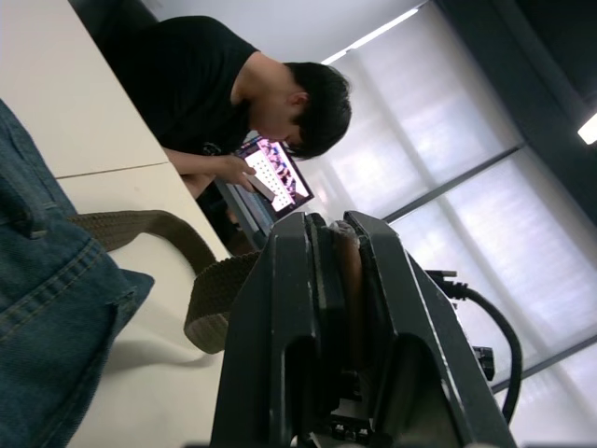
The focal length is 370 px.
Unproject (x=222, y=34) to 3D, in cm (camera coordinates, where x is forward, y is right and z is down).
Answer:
(90.1, -18.7, -46.6)

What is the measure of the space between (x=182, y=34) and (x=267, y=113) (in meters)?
0.277

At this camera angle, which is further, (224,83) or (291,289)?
(224,83)

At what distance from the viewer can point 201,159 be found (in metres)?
0.962

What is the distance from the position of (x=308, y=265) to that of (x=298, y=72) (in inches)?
39.67

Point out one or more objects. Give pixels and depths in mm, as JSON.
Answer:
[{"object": "person", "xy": [233, 84], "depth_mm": 924}]

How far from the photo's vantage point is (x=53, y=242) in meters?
0.185

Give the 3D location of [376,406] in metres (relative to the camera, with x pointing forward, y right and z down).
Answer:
(0.064, 0.014, 0.032)

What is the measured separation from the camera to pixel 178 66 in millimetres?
863

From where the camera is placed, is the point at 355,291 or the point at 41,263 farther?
the point at 41,263

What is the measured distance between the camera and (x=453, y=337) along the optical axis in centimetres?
6.0

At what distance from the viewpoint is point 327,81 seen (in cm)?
97.9

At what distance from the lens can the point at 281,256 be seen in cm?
6.8

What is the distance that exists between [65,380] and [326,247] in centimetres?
15.6

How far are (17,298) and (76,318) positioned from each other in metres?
0.028

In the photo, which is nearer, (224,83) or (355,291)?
(355,291)

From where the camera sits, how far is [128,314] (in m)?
0.209

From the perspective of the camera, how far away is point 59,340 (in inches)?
6.62
